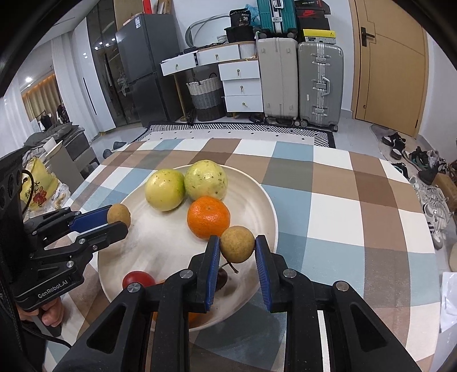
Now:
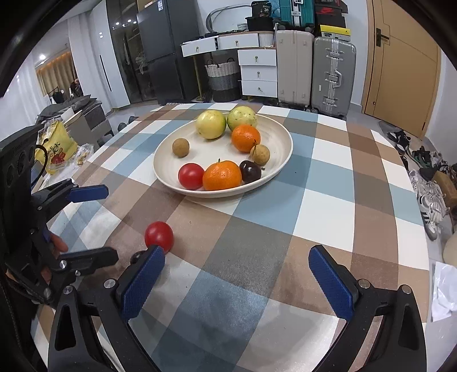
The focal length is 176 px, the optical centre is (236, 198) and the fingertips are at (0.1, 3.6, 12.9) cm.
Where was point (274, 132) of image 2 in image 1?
[253, 196]
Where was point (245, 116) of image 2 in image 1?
[206, 181]
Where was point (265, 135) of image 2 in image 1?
[240, 200]
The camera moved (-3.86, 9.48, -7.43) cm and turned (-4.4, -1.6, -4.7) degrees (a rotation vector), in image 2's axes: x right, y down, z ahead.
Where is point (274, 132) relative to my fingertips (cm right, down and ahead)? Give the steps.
Same point in image 1: (253, 196)
Lens distortion: too large to triangulate
Depth ≈ 27.4 cm
Right of the camera ≈ 6.3 cm
Down from the camera ≈ -11.0 cm
From the fingertips = (right, down, depth) - fingertips = (6.3, -11.0, 27.4) - (0.1, 3.6, 12.9) = (6.2, -14.6, 14.5) cm
Between the fingers? no
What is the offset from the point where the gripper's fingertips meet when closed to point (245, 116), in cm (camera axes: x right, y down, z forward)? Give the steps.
Same point in image 1: (206, 181)
Lens distortion: too large to triangulate
Depth ≈ 25.7 cm
Right of the camera ≈ 1.4 cm
Down from the camera ≈ -12.9 cm
From the fingertips = (right, down, depth) - fingertips = (1.4, -12.9, 25.7) - (0.1, 3.6, 12.9) = (1.3, -16.5, 12.8) cm
Between the fingers? no
